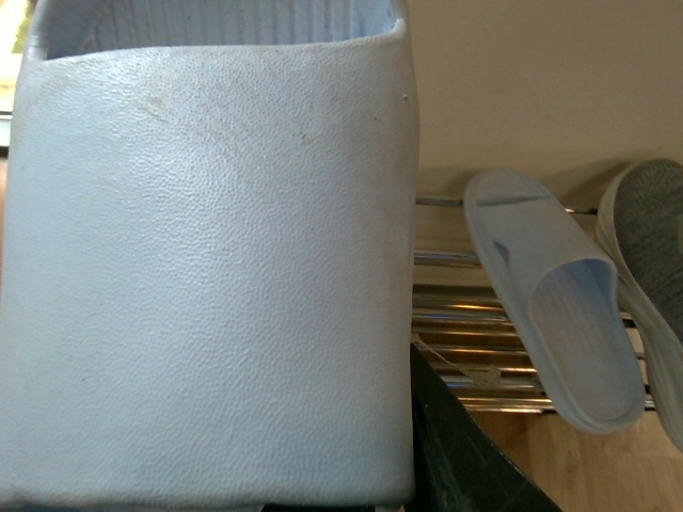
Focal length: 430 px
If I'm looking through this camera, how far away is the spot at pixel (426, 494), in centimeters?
6.3 cm
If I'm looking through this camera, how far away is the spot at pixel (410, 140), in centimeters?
7.7 cm
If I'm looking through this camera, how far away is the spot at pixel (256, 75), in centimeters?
6.6 cm
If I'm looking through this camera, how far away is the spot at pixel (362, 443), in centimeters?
6.2 cm
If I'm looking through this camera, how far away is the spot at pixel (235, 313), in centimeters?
6.1 cm
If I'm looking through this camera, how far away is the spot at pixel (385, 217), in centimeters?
7.0 cm
